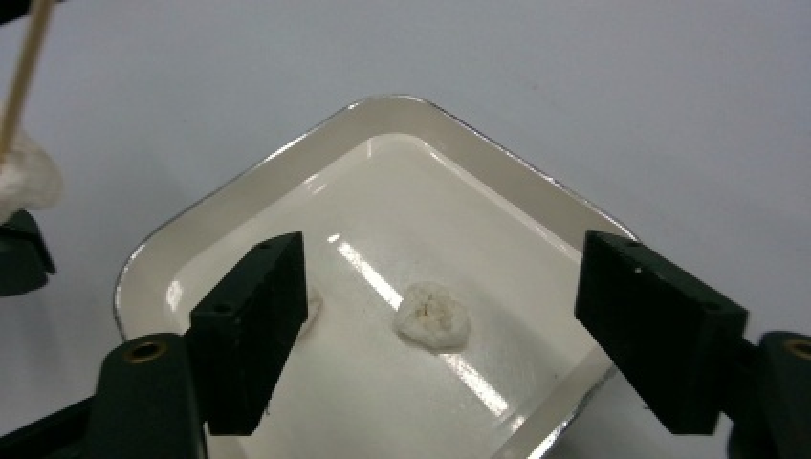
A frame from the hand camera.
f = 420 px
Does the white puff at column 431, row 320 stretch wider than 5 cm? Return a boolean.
false
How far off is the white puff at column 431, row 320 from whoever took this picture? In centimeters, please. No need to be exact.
14 cm
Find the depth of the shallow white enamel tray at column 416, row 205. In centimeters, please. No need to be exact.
18 cm
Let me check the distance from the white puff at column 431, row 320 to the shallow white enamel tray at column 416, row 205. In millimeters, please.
56 mm
